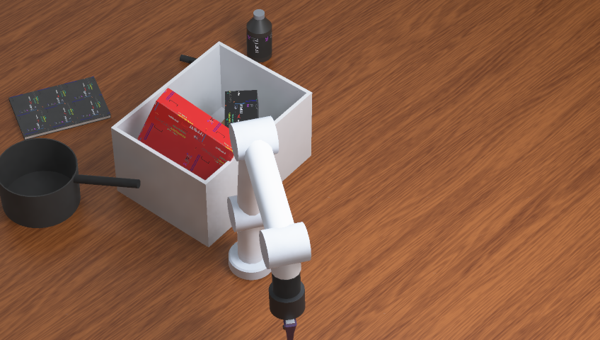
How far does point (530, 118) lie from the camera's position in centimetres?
444.4

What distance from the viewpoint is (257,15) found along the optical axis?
4.50 meters

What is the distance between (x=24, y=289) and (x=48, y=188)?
0.33 m

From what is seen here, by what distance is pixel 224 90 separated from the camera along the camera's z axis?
4.41m

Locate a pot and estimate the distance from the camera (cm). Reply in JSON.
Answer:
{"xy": [44, 183], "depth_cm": 426.6}

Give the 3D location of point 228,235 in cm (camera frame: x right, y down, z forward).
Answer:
(-17.3, 15.9, 415.4)

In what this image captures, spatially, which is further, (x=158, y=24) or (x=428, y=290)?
(x=158, y=24)

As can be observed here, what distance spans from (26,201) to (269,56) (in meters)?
0.85

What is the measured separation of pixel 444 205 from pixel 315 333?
1.702 feet

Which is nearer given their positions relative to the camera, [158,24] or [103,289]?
[103,289]

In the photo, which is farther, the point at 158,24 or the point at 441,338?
the point at 158,24

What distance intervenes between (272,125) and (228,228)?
21.05 inches

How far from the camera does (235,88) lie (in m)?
4.37

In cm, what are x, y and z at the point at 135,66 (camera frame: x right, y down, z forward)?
(-44.1, -27.6, 457.2)

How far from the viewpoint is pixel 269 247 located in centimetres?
353.6

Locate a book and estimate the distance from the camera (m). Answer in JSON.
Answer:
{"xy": [59, 108], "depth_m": 4.444}

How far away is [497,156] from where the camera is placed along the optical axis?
4348 millimetres

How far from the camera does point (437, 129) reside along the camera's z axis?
4413 mm

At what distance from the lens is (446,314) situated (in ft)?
13.08
